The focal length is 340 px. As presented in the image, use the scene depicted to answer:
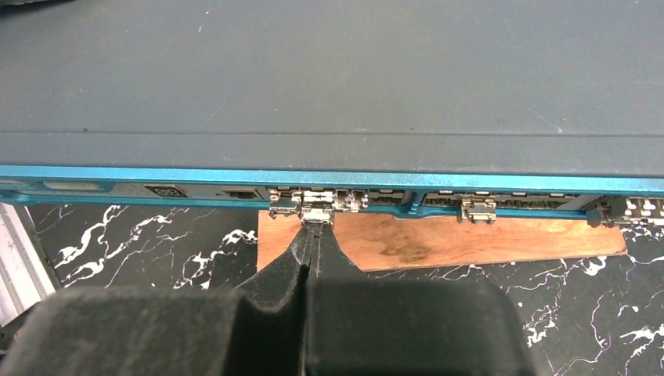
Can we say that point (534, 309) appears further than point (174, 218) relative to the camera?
No

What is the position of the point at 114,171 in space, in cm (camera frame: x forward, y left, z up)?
(13.1, 8.5, 0.8)

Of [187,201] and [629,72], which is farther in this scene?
[187,201]

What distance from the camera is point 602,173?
111 mm

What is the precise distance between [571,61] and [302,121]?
10.6cm

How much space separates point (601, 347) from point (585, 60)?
0.383 meters

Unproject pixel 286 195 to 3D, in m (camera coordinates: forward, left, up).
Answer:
(0.144, 0.020, -0.002)

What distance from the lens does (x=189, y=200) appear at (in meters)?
0.163

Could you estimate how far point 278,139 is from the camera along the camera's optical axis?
5.06 inches

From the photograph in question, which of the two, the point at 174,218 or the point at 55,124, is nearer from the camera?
the point at 55,124

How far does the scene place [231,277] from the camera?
42.1 cm

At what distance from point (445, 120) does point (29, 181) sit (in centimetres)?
17.0

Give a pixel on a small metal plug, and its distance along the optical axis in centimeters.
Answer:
(317,211), 14.2 centimeters

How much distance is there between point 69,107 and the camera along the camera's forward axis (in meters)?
0.146

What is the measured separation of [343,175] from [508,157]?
0.057 m

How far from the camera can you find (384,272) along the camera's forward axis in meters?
0.409

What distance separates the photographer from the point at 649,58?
0.413 ft

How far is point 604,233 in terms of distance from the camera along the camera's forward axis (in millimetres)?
400
